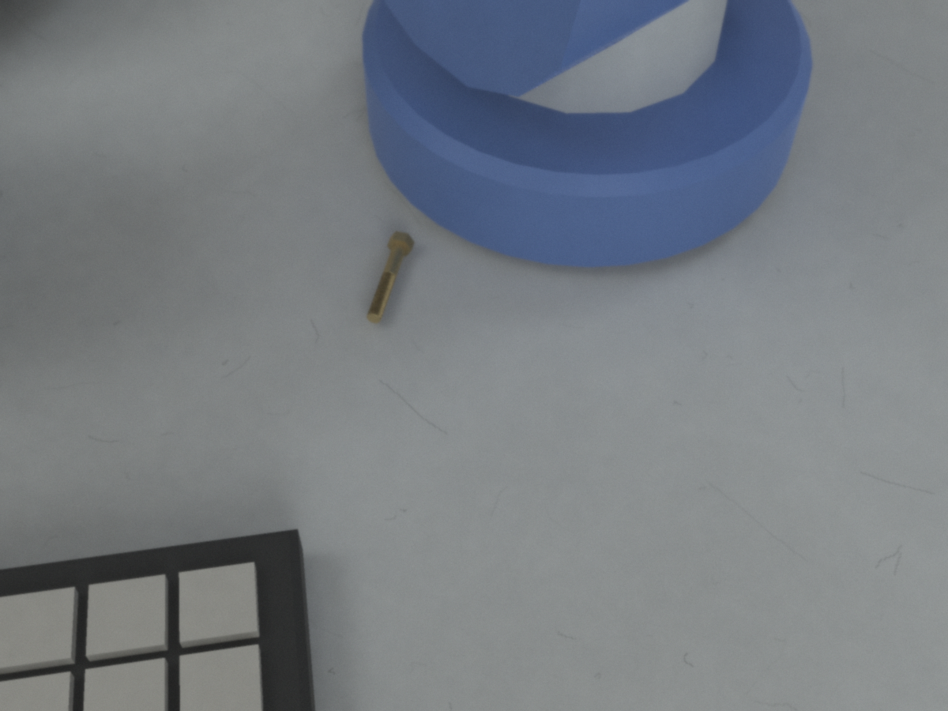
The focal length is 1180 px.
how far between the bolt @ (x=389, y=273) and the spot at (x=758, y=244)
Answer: 10.5 cm.
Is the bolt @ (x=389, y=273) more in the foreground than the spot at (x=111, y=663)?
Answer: No.
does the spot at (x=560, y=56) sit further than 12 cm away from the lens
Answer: Yes.
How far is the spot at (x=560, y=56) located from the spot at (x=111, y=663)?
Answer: 16.1 cm.
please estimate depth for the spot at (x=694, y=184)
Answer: 30.5 cm.
